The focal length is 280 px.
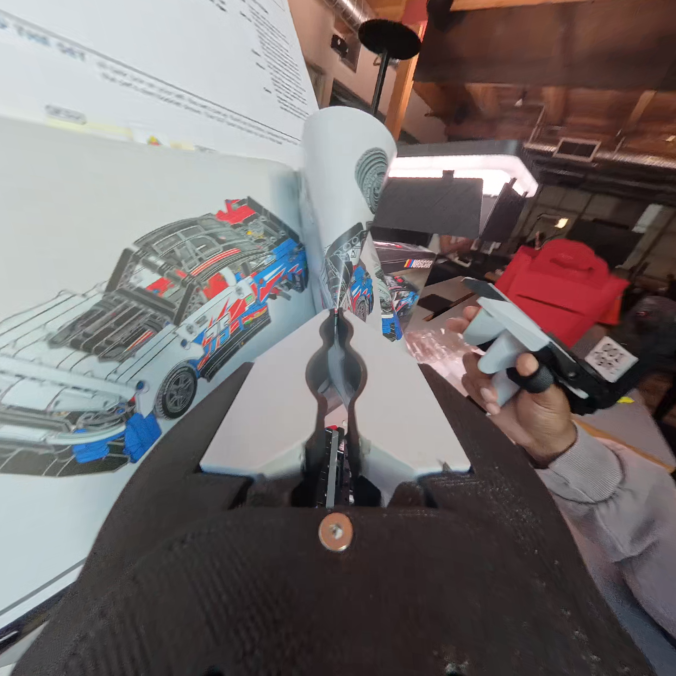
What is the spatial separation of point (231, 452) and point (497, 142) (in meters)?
0.422

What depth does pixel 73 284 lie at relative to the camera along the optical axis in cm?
12.5

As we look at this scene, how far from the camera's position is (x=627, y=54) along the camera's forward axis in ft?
8.530

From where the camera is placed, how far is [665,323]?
238mm

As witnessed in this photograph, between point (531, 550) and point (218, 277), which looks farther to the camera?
point (218, 277)

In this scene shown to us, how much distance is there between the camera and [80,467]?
12.6cm

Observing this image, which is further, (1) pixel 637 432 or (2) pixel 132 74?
(1) pixel 637 432

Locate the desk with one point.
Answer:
(450,292)

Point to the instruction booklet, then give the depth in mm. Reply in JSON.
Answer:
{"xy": [153, 292], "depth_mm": 153}

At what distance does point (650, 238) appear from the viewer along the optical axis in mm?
4989

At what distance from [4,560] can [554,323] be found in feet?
3.677

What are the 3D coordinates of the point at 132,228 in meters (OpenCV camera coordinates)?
(-0.105, -0.056, 0.145)

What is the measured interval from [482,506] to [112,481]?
16.1 centimetres

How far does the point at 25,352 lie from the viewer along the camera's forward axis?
0.113 meters

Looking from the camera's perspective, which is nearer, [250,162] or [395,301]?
[250,162]

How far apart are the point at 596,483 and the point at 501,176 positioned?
1.166 ft

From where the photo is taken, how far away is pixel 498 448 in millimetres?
69

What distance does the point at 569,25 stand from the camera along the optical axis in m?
2.716

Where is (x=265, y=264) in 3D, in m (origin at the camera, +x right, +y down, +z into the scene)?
(-0.055, -0.056, 0.215)
